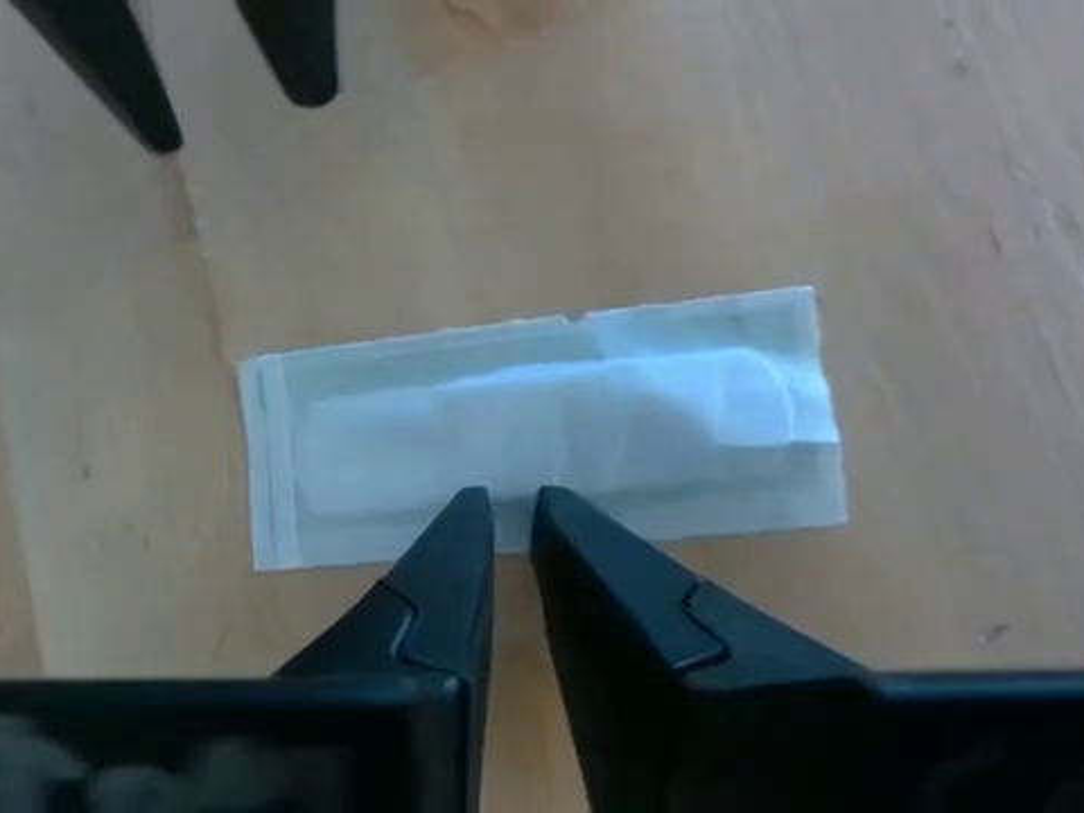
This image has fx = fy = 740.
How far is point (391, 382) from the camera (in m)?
0.108
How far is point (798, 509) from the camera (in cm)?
9.6
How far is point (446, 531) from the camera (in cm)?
8.9
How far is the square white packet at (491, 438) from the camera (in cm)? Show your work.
Real size: about 8.2 cm
Edge pixels: (249, 462), (828, 405)
Apparent size = sqrt((828 - 249)^2 + (462 - 405)^2) = 582 px
Depth = focal length * real size / apparent size = 740 * 8.2 / 582 = 10.4 cm
